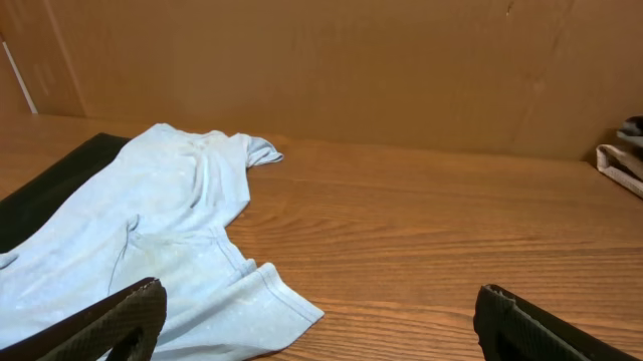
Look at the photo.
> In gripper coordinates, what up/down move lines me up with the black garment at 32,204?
110 millimeters down
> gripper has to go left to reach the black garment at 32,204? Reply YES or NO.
YES
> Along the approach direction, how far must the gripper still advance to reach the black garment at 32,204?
243 millimeters
